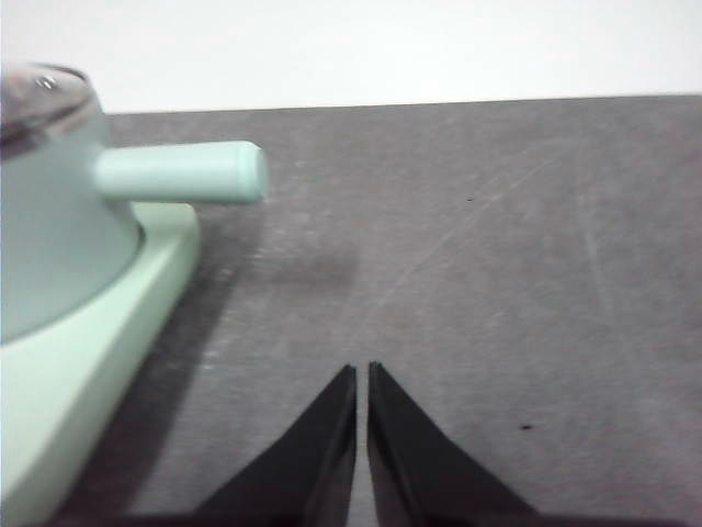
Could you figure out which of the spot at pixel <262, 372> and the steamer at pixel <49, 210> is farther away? spot at pixel <262, 372>
